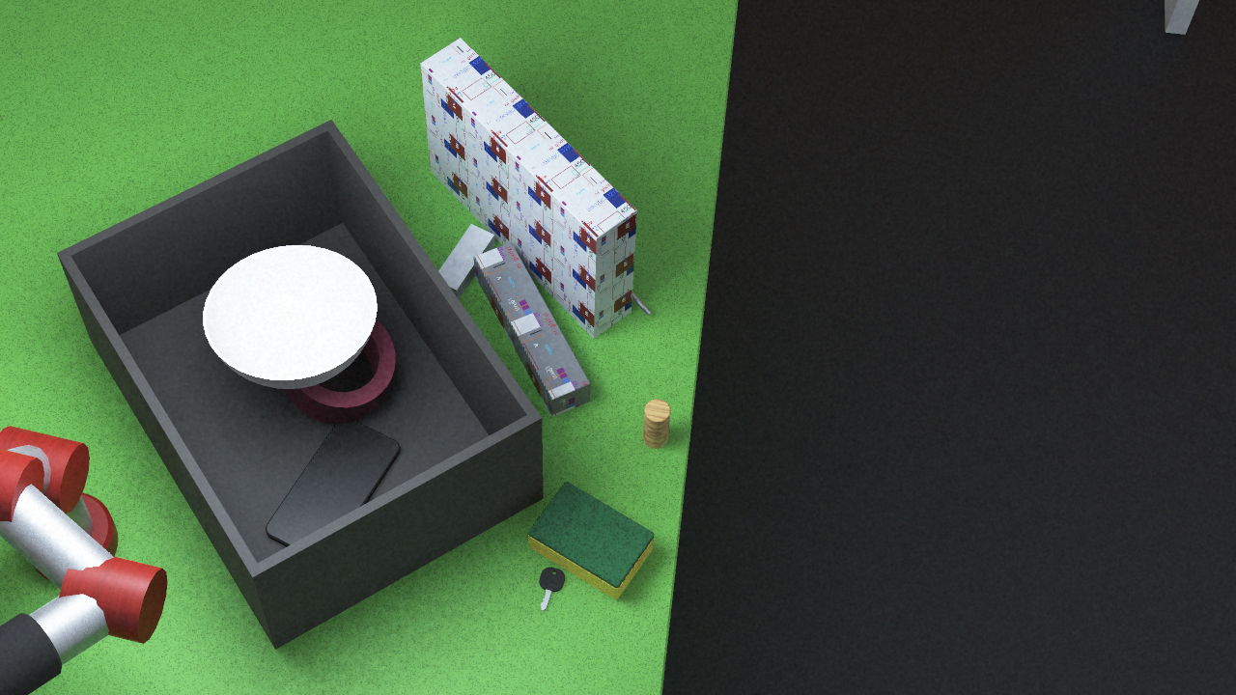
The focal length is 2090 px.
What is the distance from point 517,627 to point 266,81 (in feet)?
2.339

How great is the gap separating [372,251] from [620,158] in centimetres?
30.1

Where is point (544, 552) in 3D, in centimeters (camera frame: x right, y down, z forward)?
(-7.2, 20.0, 203.2)

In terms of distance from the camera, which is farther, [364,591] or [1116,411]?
[1116,411]

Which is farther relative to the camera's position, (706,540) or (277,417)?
(706,540)

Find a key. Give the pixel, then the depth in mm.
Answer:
(550,583), 2024 mm

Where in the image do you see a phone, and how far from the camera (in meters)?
[334, 482], 2.065 meters

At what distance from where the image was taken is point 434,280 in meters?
1.998

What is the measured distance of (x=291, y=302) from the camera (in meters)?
2.074

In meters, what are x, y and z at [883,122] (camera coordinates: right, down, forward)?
(0.392, -0.334, 3.088)

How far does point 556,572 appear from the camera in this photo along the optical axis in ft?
6.661

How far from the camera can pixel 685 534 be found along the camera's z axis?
2745mm

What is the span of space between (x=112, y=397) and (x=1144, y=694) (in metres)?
1.353

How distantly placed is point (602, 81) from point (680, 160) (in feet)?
0.449

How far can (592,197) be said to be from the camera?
2023mm

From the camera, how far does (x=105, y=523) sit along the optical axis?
2010 millimetres

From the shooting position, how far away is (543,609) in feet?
6.598

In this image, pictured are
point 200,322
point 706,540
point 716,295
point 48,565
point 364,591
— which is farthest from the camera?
point 716,295

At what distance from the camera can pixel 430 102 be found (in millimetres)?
2144
